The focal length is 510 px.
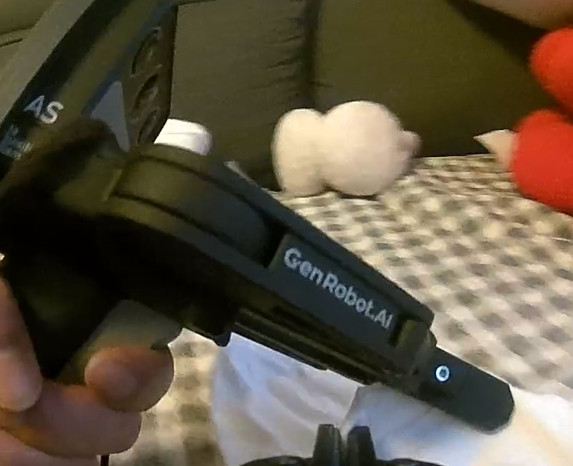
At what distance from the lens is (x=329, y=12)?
0.69 meters

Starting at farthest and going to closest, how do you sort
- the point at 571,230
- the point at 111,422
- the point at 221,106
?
the point at 221,106
the point at 571,230
the point at 111,422

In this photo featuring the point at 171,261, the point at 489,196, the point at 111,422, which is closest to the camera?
the point at 171,261

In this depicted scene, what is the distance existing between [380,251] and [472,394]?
30.1cm

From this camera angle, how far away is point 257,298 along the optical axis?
4.74 inches

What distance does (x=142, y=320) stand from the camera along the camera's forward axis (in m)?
0.15

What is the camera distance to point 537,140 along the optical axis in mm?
507

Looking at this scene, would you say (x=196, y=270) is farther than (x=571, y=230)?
No

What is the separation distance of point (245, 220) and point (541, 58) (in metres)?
0.53

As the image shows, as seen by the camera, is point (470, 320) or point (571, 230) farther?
point (571, 230)

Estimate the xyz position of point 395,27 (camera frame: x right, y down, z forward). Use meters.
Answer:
(0.145, -0.296, 0.674)

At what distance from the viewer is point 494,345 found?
0.31 meters

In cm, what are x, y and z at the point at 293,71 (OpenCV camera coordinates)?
(0.6, -21.8, 66.5)

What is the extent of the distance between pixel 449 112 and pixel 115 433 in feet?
2.07

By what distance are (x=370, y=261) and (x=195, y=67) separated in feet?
1.21

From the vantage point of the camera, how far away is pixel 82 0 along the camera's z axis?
0.12 meters

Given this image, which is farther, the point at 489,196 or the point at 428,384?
the point at 489,196

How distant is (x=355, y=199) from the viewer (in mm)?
574

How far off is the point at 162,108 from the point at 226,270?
0.299 ft

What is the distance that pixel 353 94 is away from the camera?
68.3 centimetres

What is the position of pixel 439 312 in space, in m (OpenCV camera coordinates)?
(0.109, 0.055, 0.351)

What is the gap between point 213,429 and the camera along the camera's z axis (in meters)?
0.26

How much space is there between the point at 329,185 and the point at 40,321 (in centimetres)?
46.8
